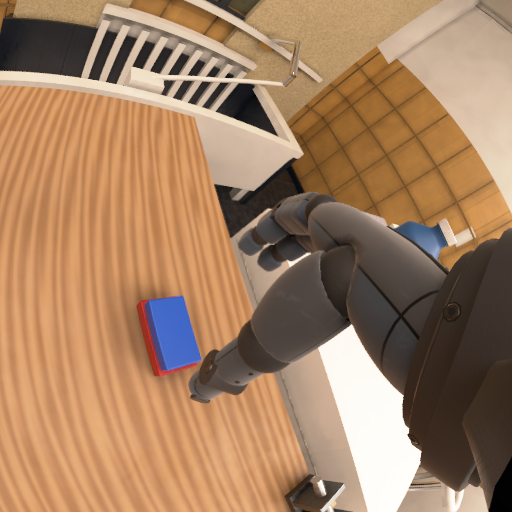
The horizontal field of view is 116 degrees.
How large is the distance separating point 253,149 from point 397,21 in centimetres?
156.5

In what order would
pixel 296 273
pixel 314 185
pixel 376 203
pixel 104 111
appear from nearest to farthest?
1. pixel 296 273
2. pixel 104 111
3. pixel 376 203
4. pixel 314 185

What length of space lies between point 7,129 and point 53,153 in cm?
9.4

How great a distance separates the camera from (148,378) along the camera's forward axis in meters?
0.225

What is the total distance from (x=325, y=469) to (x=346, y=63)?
2240 mm

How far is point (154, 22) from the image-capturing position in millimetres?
823

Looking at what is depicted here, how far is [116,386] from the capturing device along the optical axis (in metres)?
0.200

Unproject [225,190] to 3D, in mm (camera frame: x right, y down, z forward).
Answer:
(-209, -448, 1691)

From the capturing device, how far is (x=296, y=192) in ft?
7.699

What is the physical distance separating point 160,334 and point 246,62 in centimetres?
165.1

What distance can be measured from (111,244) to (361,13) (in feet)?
6.445

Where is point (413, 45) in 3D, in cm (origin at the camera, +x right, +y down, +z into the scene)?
(135.7, -181.3, 134.3)

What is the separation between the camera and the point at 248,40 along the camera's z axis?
1.156 meters

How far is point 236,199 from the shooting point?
5.616 ft

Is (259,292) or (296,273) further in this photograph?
(259,292)

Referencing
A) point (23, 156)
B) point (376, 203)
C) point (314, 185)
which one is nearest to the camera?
point (23, 156)

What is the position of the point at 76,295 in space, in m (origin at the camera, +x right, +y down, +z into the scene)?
(-0.182, 0.040, 0.211)

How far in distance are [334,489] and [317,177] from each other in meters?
2.299

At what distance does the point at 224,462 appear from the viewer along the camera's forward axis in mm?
225

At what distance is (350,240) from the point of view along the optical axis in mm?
75

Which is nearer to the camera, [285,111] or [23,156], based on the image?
[23,156]

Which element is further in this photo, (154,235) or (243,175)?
(243,175)

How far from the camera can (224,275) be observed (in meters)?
0.349
